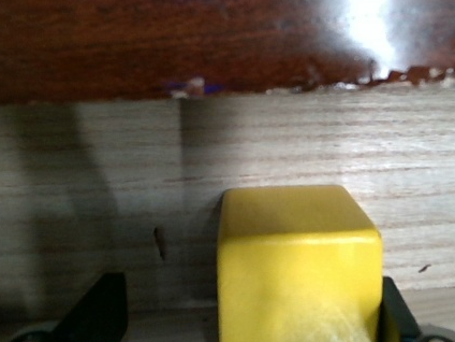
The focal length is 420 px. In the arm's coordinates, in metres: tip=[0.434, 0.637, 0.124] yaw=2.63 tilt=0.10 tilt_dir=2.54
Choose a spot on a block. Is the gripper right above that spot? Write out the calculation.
Block: pixel (298, 283)
Going straight down, the gripper lands at: (252, 286)
Gap right in the picture ~ 0.013 m
Gap up in the picture ~ 0.020 m
Picture right, in the arm's axes = (cos(yaw), sin(yaw)) = (cos(2.63), sin(2.63)) = (-0.872, 0.490)
Picture up, in the arm's axes = (-sin(yaw), cos(yaw)) = (-0.490, -0.872)
Move = gap right * picture right + gap up * picture up = 0.013 * (-0.872, 0.490) + 0.020 * (-0.490, -0.872) = (-0.021, -0.011) m
Target = tip + move = (0.434, 0.637) + (-0.021, -0.011) = (0.413, 0.626) m
Length of the move = sqrt((-0.021)**2 + (-0.011)**2) = 0.024 m
Lined up (within 0.02 m)? 0.024 >= 0.02, so no
